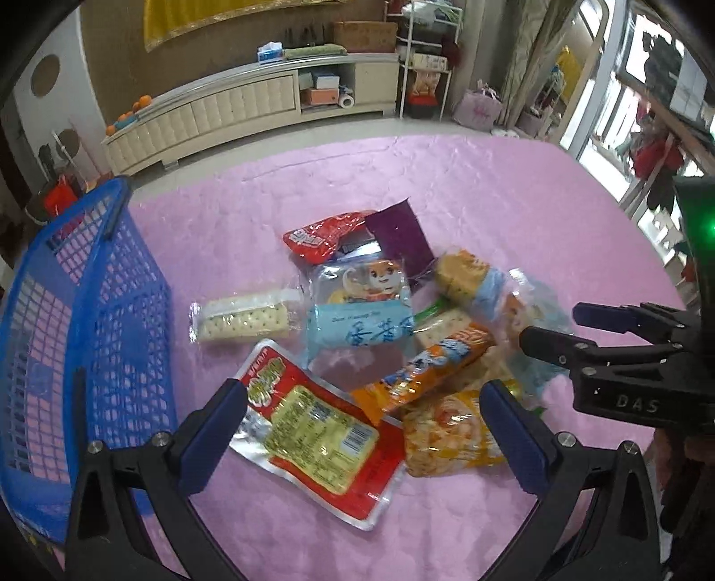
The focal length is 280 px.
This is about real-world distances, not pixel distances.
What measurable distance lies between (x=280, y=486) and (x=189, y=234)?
284 millimetres

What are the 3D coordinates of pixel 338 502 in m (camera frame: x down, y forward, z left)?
(0.137, 0.148, 0.016)

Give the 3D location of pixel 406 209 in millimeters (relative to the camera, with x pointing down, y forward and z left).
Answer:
(-81, 238, -41)

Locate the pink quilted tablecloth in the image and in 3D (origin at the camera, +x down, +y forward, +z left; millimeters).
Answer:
[514, 215], at (-111, 311, -203)

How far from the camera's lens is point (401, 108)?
131.9 cm

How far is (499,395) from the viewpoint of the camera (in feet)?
0.30

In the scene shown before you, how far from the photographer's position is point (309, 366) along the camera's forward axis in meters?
0.20

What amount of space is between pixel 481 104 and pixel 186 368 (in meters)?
1.83

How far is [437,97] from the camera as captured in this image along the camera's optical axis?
1.30 m

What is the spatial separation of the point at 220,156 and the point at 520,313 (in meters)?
1.47

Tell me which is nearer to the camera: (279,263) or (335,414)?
(335,414)

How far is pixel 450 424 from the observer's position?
0.17 m

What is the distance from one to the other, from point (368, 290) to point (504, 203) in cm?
25.8

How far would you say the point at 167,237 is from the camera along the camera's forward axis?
27.4 cm

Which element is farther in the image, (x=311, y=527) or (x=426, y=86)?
(x=426, y=86)

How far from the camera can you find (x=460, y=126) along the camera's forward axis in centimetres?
139.1

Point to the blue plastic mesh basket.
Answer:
[90, 313]

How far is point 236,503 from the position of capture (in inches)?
5.66

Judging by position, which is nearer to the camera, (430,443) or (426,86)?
(430,443)
